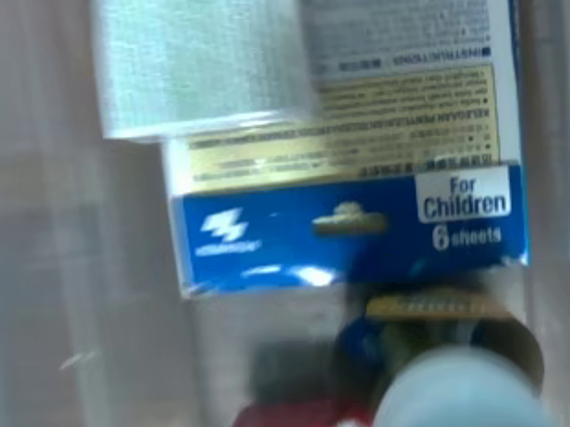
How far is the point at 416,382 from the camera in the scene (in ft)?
0.289

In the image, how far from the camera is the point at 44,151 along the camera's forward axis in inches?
8.56

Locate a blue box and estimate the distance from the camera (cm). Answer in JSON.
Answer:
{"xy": [349, 233], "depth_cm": 16.7}

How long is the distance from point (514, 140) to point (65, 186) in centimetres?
14.9

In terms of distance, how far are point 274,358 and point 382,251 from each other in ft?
0.212

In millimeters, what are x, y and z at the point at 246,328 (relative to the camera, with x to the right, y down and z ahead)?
(-13, 40, 208)

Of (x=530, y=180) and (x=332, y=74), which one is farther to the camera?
(x=530, y=180)

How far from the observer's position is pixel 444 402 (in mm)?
84

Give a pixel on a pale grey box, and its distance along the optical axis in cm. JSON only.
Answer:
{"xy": [198, 32], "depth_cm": 14.3}

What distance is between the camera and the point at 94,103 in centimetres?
21.3

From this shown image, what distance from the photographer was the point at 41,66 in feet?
0.707

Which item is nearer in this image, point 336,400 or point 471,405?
point 471,405

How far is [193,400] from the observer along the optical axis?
0.699ft

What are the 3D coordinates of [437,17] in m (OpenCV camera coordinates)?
(0.041, -0.053, 0.160)

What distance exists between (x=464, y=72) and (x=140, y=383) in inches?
5.97

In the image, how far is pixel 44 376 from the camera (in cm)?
22.3

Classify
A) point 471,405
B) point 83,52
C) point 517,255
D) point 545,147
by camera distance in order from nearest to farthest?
point 471,405 < point 517,255 < point 545,147 < point 83,52

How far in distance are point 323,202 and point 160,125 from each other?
0.048 metres

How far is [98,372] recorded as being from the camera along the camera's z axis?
21.9cm
